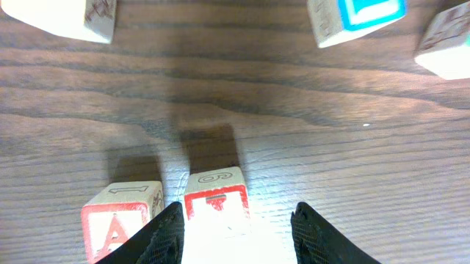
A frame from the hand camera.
**Question:** Which way is the cube at pixel (117, 224) from the gripper, left or right?
**Answer:** left

